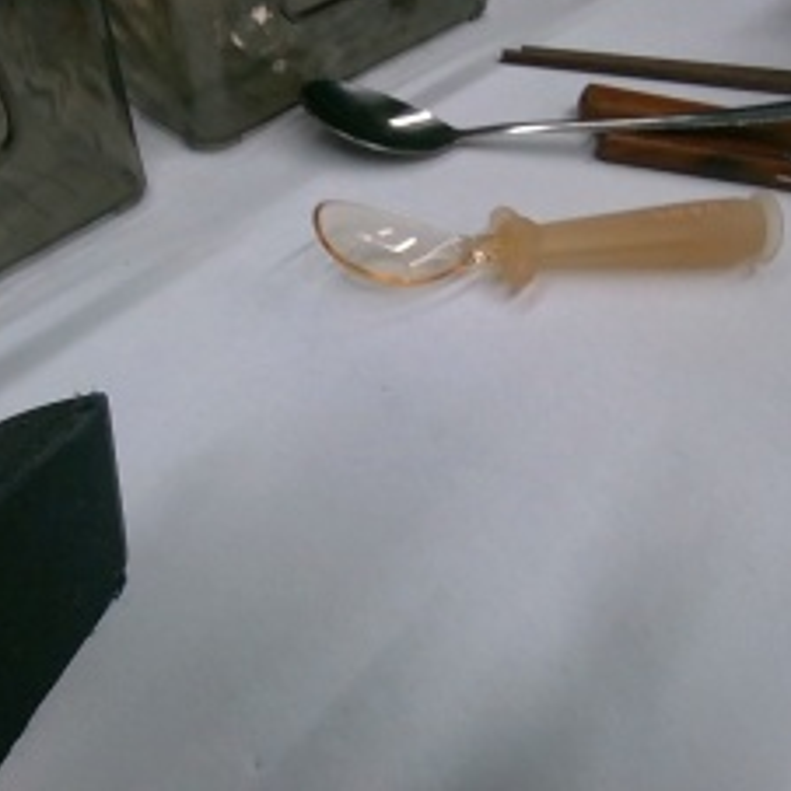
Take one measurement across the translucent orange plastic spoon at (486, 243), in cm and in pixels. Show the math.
Real size ≈ 13.0 cm
Edge pixels: (323, 246), (778, 239)
Size in the image = √((778 - 323)² + (246 - 239)²) = 455 px
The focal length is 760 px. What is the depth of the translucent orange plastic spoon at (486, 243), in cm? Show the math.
Distance = focal length × real size / size in the image = 760 × 13.0 / 455 = 21.7 cm
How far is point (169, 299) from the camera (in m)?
0.198
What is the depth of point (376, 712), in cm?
13.6
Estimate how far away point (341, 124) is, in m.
0.233
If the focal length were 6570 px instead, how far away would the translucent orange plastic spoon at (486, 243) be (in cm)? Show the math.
Distance = focal length × real size / size in the image = 6570 × 13.0 / 455 = 187.7 cm
